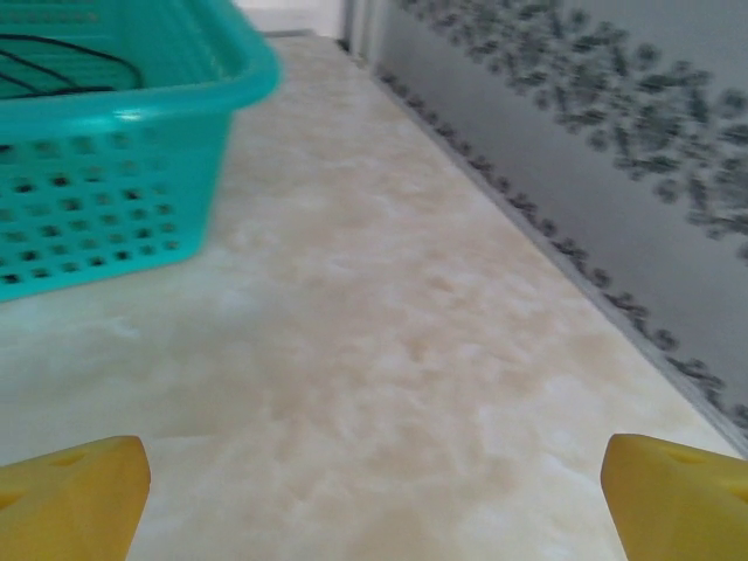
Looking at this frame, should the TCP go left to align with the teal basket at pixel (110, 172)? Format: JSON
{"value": true}
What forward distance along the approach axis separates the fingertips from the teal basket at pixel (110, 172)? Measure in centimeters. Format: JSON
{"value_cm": 10.0}
